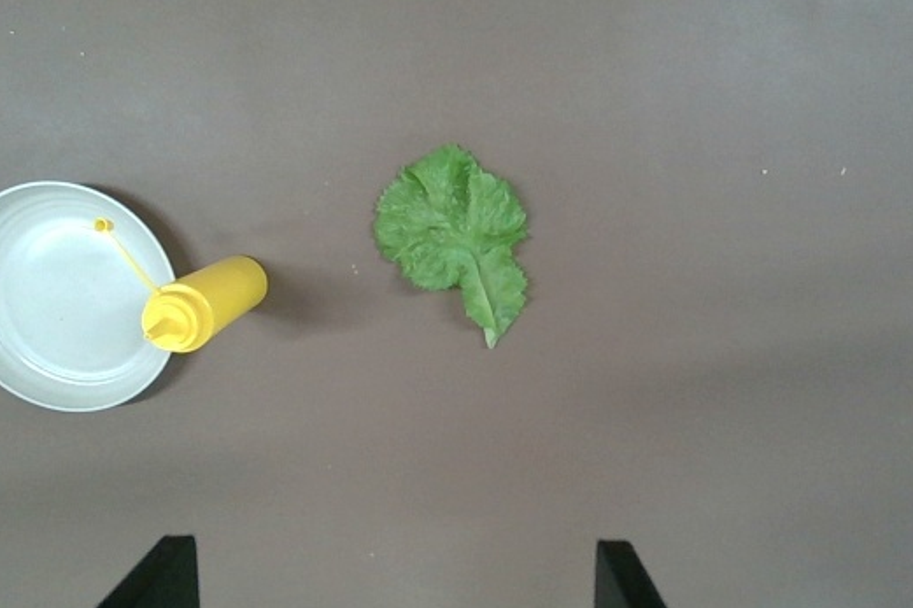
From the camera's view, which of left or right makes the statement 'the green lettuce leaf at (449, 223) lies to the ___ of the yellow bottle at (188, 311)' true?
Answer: right
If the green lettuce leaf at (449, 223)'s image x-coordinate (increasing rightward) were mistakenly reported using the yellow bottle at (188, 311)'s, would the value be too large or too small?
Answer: too small
